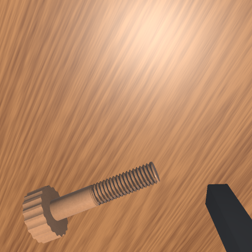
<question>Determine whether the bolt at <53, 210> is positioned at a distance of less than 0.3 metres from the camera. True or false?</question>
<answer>true</answer>
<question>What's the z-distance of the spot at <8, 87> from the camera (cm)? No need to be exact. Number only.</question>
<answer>13</answer>
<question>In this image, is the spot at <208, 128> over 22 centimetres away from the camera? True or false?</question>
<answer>false</answer>
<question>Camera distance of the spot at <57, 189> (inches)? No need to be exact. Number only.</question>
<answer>6</answer>
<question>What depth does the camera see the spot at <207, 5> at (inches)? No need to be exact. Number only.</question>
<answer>5</answer>
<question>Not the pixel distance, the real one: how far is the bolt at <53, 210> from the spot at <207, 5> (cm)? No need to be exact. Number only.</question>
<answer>11</answer>
